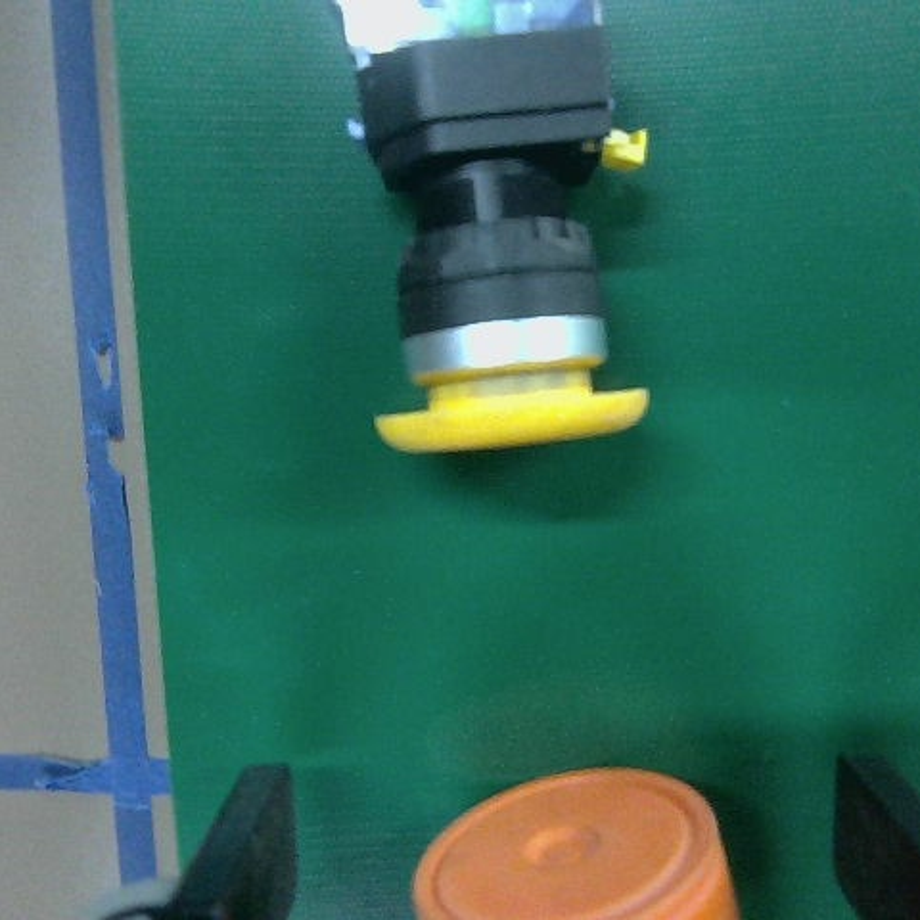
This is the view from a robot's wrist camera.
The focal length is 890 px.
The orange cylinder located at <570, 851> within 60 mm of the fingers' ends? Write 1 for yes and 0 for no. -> 1
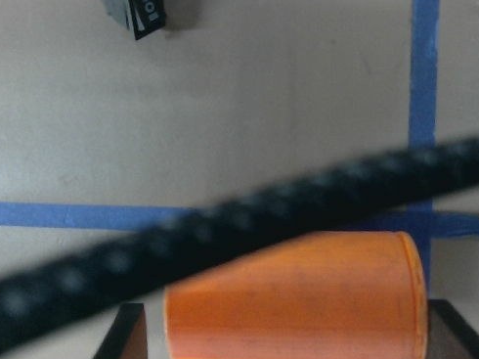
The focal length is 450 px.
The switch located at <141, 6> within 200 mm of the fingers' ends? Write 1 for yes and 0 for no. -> 1
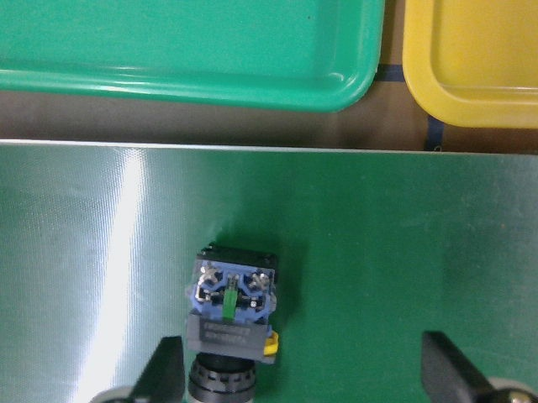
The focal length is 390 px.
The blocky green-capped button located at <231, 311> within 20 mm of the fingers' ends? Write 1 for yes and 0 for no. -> 0
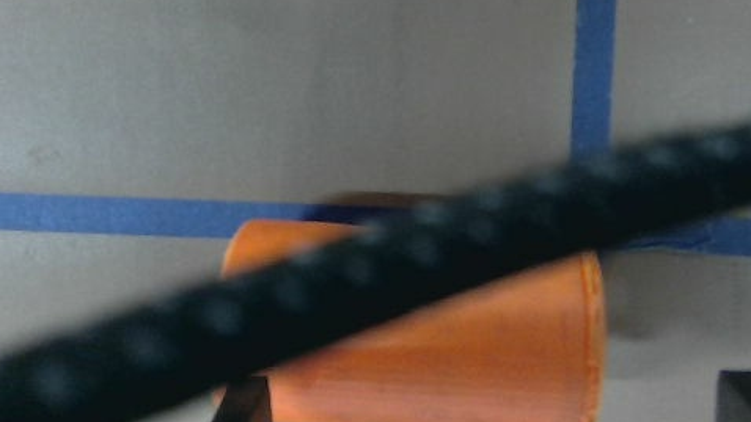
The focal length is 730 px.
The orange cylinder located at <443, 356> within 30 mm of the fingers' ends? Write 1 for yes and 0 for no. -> 1
